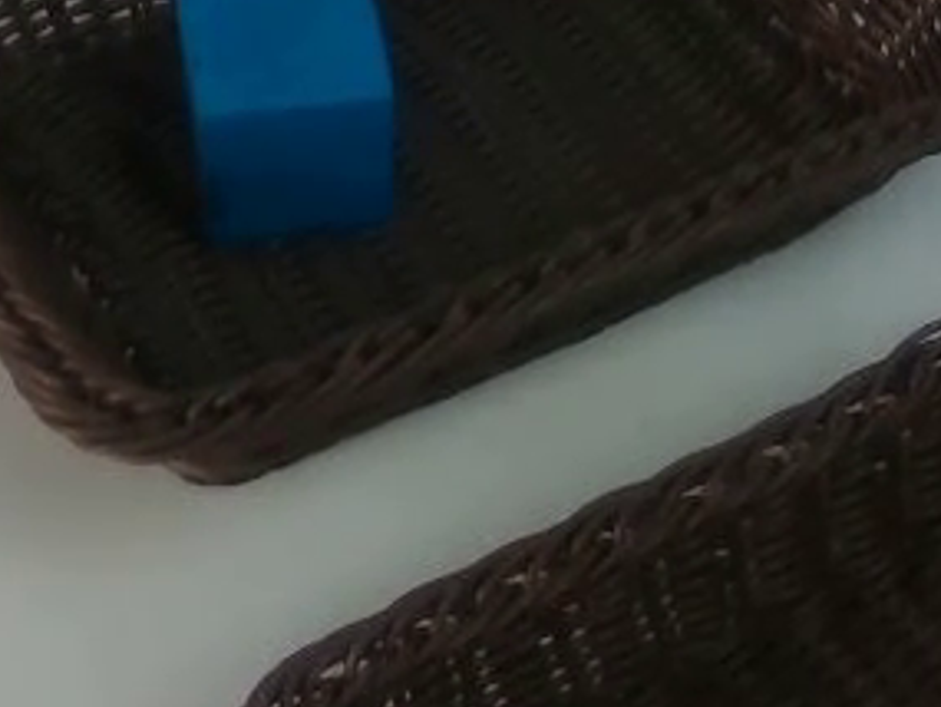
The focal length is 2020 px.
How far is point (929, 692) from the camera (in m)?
0.48
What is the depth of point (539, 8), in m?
0.60
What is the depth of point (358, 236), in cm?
54.1
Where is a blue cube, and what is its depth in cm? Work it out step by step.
Position in the image: (282, 34)
Opposite edges: (192, 109), (392, 83)
Apparent size = √((392 - 192)² + (109 - 83)²) = 202 px
Real size ≈ 4.9 cm
Depth = focal length × real size / apparent size = 2020 × 4.9 / 202 = 49.0 cm
